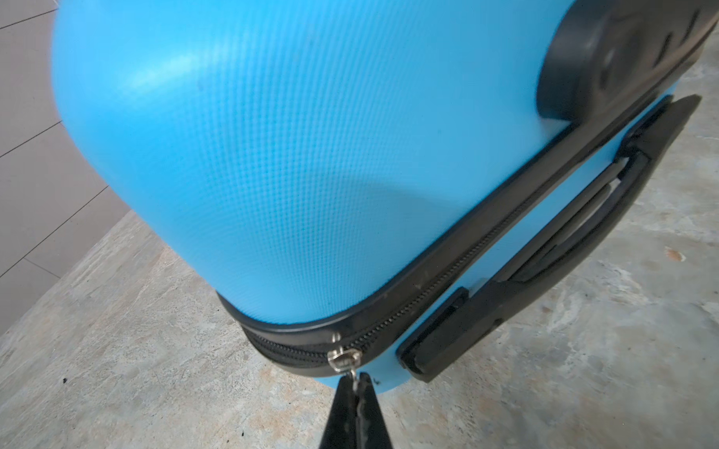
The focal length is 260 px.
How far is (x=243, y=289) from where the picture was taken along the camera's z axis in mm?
74

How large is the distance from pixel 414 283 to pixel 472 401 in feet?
0.398

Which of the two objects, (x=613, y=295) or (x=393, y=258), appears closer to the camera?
(x=393, y=258)

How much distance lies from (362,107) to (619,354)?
0.200 m

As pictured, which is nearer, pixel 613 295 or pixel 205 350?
pixel 613 295

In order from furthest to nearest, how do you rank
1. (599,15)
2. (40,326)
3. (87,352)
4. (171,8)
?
(40,326) → (87,352) → (599,15) → (171,8)

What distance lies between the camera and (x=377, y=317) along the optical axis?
0.084m

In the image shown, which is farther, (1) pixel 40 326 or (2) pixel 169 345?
(1) pixel 40 326

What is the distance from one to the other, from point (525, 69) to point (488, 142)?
0.055ft

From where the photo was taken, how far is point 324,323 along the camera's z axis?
0.081 metres

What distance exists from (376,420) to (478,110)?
0.255 feet

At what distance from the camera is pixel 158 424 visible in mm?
207

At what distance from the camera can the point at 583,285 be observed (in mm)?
183

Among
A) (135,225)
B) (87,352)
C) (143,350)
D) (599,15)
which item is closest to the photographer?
(599,15)

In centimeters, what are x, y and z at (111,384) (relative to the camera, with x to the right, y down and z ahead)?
(-25.5, 15.4, 25.2)

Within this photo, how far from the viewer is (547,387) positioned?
0.152 meters

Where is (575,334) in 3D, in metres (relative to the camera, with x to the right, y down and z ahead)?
(0.133, 0.064, 0.166)

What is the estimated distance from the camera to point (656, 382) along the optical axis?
14.1 centimetres

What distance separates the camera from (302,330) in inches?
3.22

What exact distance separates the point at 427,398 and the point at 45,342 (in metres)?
0.512

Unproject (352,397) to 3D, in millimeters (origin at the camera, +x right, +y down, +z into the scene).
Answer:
(-2, 49, 77)

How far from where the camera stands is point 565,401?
146 mm

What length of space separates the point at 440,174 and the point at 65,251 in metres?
0.739
